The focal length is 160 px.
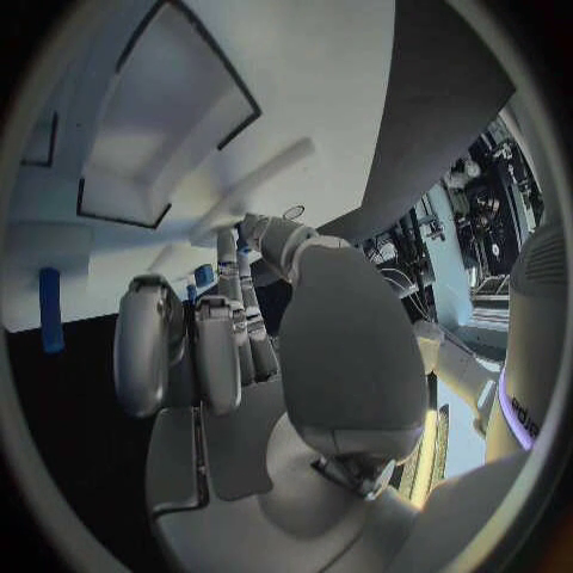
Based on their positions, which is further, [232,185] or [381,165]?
[381,165]

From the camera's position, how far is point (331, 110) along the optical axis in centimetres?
6.2

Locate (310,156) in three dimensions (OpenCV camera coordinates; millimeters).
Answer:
(18, -67, 91)

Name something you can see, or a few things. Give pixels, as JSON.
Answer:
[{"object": "blue peg", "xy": [48, 310]}]

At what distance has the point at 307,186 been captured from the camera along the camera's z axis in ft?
0.401

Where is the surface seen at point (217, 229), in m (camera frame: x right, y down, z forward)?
(-0.054, -0.038, 0.125)

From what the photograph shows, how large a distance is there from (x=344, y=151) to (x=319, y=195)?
0.160ft

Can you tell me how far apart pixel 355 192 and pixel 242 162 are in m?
0.143

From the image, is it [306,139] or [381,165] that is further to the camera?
[381,165]

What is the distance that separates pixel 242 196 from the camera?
0.100 metres

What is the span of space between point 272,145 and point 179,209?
63mm

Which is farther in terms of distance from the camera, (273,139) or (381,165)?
(381,165)

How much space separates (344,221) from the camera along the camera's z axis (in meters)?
0.259

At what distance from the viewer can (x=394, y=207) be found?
0.282m

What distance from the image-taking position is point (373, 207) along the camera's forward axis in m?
0.237

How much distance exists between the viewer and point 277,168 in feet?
0.296

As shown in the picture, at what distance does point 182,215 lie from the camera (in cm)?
9.0

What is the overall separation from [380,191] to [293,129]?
0.183 meters
